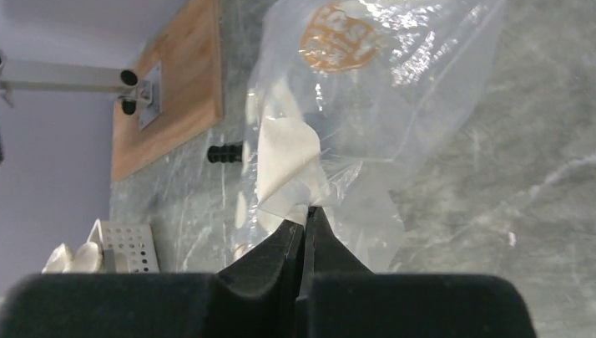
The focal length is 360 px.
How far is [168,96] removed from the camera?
0.606 metres

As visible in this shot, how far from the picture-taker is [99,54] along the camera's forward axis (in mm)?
807

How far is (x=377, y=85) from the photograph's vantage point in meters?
0.293

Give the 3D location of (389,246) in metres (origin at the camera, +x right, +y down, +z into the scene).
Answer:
(0.070, 0.059, 0.274)

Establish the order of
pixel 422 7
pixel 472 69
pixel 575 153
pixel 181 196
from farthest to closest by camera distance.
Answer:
1. pixel 181 196
2. pixel 422 7
3. pixel 472 69
4. pixel 575 153

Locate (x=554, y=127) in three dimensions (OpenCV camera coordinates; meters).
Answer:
(0.149, -0.024, 0.199)

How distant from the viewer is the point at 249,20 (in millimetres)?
462

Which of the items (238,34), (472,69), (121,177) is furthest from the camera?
(121,177)

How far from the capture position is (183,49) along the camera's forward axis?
0.578 meters

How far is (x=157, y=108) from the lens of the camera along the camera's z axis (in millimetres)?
633

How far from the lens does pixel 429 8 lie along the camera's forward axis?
0.265 m

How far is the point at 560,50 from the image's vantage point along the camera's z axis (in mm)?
199

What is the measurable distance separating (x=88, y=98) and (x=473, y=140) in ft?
3.122

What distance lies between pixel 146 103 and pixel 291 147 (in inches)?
22.56

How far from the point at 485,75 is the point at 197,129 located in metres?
0.398

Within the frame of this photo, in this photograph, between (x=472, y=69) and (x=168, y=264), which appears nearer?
(x=472, y=69)

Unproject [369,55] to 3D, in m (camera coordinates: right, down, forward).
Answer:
(0.061, -0.095, 0.301)

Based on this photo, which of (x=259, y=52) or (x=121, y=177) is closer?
(x=259, y=52)

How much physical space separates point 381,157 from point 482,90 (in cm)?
8.9

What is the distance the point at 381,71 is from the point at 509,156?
121 mm

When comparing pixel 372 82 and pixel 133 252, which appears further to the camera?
pixel 133 252

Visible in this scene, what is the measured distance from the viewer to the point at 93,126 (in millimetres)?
921

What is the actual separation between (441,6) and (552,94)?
0.344 feet
